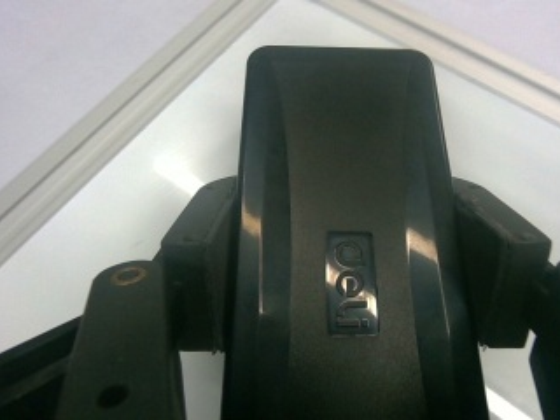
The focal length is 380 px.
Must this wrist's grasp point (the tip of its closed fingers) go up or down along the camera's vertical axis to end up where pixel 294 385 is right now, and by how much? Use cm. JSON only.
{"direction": "down", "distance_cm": 2.5}

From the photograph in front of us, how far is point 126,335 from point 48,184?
0.093m

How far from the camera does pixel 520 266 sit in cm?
6.5

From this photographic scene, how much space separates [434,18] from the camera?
0.139 meters

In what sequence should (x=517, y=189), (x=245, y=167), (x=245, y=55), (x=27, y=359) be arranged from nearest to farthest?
(x=27, y=359)
(x=245, y=167)
(x=517, y=189)
(x=245, y=55)

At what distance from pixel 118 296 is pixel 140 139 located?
7.6 centimetres

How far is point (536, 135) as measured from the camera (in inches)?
4.96

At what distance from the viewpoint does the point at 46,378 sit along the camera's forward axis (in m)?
0.064

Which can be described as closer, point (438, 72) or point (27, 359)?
point (27, 359)

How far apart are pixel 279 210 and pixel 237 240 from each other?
11 mm

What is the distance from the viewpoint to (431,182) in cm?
8.2

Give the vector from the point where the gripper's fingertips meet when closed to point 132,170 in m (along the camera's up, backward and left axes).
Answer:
(0.019, -0.013, 0.065)

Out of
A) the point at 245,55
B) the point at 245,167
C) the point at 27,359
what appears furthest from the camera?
the point at 245,55

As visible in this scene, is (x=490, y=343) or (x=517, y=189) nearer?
(x=490, y=343)

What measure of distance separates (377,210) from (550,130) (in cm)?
9.3

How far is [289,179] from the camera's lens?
0.273ft

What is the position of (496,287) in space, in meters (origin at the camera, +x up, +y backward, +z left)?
(-0.015, -0.068, -0.040)

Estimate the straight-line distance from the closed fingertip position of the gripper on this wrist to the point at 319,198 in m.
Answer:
0.033

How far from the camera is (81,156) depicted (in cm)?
12.9

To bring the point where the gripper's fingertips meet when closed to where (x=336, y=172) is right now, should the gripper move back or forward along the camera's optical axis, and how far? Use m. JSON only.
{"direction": "back", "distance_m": 0.028}

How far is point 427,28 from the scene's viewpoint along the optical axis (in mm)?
137

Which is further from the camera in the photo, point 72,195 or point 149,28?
point 149,28

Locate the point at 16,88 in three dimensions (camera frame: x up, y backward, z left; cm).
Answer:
(4.5, -14.9, 9.8)

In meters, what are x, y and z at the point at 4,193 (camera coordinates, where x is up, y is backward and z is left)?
(0.005, -0.130, 0.089)

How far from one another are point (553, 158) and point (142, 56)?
0.157 metres

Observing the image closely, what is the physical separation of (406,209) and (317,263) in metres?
0.023

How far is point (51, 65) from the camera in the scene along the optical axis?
153 mm
